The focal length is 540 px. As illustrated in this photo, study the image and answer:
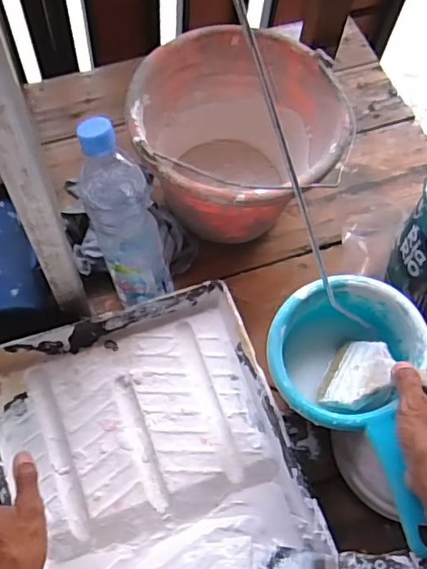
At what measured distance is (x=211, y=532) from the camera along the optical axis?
55.5 centimetres

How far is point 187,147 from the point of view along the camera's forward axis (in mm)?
767

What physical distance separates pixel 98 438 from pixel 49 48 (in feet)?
2.34

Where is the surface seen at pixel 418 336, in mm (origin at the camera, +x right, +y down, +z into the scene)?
(191, 50, 508)

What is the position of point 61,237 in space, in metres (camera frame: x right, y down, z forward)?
(-0.140, -0.041, 0.499)

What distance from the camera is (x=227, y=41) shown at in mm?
704

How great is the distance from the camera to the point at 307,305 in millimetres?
544

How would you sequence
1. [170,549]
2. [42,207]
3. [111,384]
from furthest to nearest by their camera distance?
1. [111,384]
2. [170,549]
3. [42,207]

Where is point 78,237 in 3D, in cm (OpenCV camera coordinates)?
(-17.5, -5.8, 70.5)

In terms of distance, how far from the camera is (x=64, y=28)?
3.165 feet

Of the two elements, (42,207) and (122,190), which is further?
(122,190)

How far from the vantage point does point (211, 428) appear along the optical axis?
0.59 metres

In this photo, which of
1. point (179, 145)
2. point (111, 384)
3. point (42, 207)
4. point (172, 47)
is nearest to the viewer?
point (42, 207)

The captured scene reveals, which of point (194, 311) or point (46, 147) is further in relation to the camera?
point (46, 147)

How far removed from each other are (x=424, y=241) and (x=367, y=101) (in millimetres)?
349

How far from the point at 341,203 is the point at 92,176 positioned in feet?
1.29

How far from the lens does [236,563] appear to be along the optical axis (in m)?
0.53

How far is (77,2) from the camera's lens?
94.5 centimetres

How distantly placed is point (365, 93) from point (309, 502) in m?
0.65

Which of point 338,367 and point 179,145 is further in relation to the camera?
point 179,145

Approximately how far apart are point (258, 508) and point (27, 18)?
2.765ft

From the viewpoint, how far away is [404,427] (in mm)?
433

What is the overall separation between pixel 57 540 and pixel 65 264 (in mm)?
286
